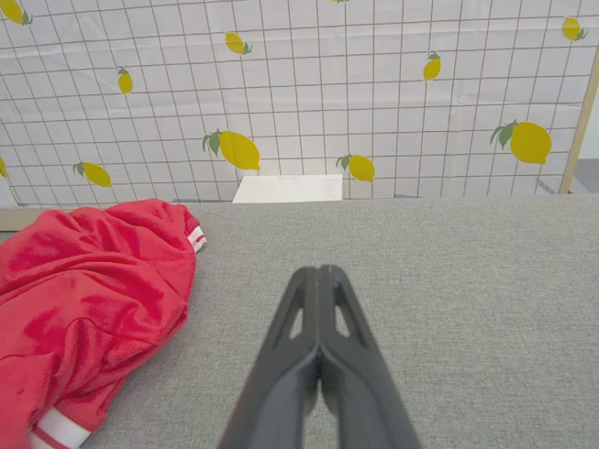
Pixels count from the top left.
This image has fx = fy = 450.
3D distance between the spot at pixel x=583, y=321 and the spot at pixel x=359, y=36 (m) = 0.680
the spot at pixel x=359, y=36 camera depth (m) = 0.821
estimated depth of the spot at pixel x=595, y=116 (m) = 1.042
